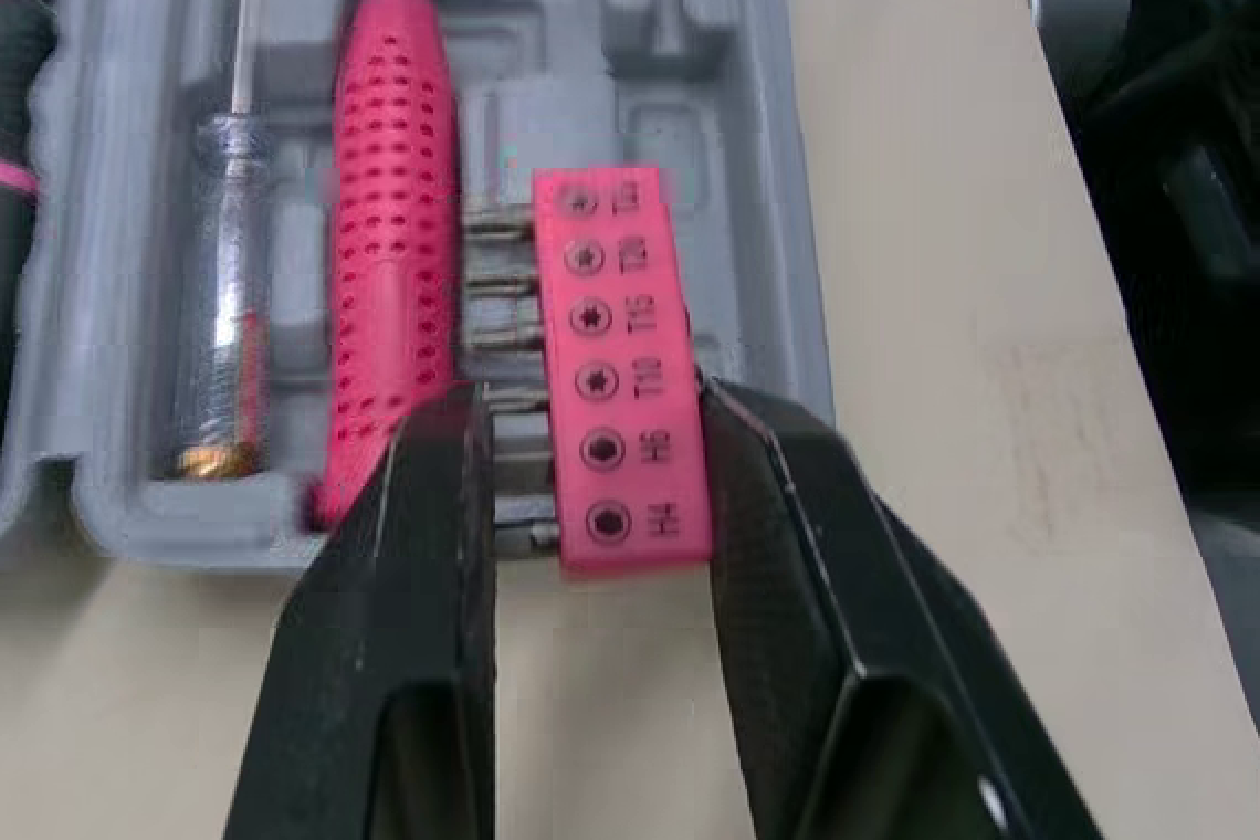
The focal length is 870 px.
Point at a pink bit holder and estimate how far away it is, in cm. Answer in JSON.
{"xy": [606, 365], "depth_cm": 9.8}
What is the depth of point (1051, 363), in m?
0.150
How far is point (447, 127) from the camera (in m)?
0.152
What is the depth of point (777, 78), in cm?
15.4
